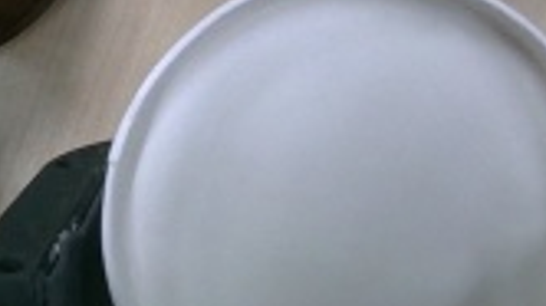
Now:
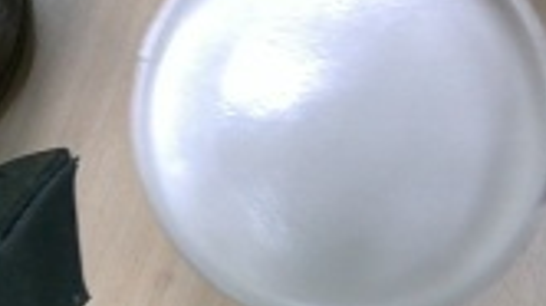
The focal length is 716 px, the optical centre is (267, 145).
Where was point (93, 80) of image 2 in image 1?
out of view
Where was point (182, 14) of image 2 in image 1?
moved
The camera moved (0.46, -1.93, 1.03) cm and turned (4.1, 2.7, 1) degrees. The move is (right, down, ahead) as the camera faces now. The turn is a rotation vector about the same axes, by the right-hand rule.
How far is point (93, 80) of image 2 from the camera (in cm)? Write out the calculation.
In image 1: out of view, so can't triangulate
Depth: about 22.4 cm
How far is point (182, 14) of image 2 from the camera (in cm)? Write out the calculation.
In image 1: it moved, so can't triangulate
Depth: about 14.2 cm
